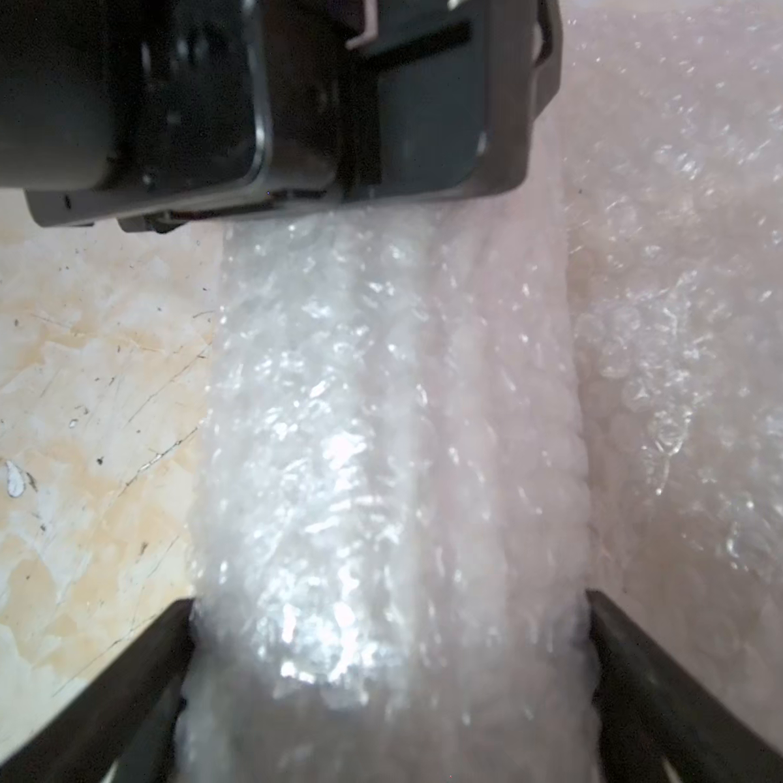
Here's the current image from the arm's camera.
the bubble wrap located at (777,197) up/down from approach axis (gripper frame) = up by 7.4 centimetres
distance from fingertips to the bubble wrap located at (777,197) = 18.8 centimetres
